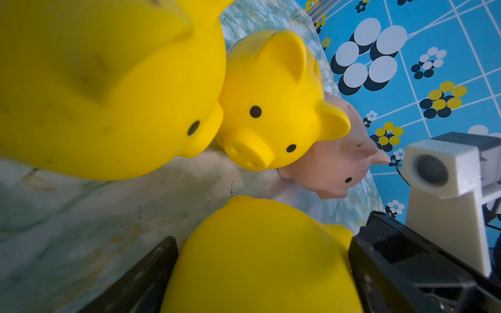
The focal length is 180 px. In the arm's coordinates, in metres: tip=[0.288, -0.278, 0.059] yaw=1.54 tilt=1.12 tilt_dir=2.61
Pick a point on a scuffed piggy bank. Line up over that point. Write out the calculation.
Scuffed piggy bank: pixel (291, 248)
Spot straight below the gripper: (258, 246)
Gap right in the image ≈ -0.005 m (measured in the arm's xy plane; from this camera angle, the point appears right of the landing spot)
Gap up in the image ≈ 0.000 m
Image right, in the arm's axes = (cos(yaw), sin(yaw)) = (cos(1.54), sin(1.54)) = (0.031, 1.000)
Image up, in the arm's axes = (-sin(yaw), cos(yaw)) = (-1.000, 0.031)
Move = gap right * image right + gap up * image up = -0.005 * (0.031, 1.000) + 0.000 * (-1.000, 0.031) = (0.000, -0.005) m
New position = tip + move = (0.288, -0.278) + (0.000, -0.005) = (0.288, -0.283) m
Length of the move = sqrt(0.000^2 + (-0.005)^2) = 0.005 m
Lined up before the move (within 0.02 m)? 0.005 < 0.02, so yes
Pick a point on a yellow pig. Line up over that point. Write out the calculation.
Yellow pig: pixel (112, 72)
Spot straight below the gripper: (258, 246)
Gap right in the image ≈ -0.080 m
Gap up in the image ≈ 0.042 m
Image right, in the arm's axes = (cos(yaw), sin(yaw)) = (cos(1.54), sin(1.54)) = (0.031, 1.000)
Image up, in the arm's axes = (-sin(yaw), cos(yaw)) = (-1.000, 0.031)
Move = gap right * image right + gap up * image up = -0.080 * (0.031, 1.000) + 0.042 * (-1.000, 0.031) = (-0.044, -0.079) m
New position = tip + move = (0.288, -0.278) + (-0.044, -0.079) = (0.244, -0.357) m
Length of the move = sqrt((-0.044)^2 + (-0.079)^2) = 0.090 m
Lined up before the move (within 0.02 m)? 0.090 >= 0.02, so no
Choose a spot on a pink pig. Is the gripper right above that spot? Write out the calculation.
Pink pig: pixel (331, 167)
Spot straight below the gripper: (258, 246)
Gap right in the image ≈ 0.099 m
Gap up in the image ≈ 0.065 m
Image right, in the arm's axes = (cos(yaw), sin(yaw)) = (cos(1.54), sin(1.54)) = (0.031, 1.000)
Image up, in the arm's axes = (-sin(yaw), cos(yaw)) = (-1.000, 0.031)
Move = gap right * image right + gap up * image up = 0.099 * (0.031, 1.000) + 0.065 * (-1.000, 0.031) = (-0.062, 0.101) m
New position = tip + move = (0.288, -0.278) + (-0.062, 0.101) = (0.226, -0.177) m
Length of the move = sqrt((-0.062)^2 + 0.101^2) = 0.119 m
Lined up (within 0.02 m)? 0.119 >= 0.02, so no
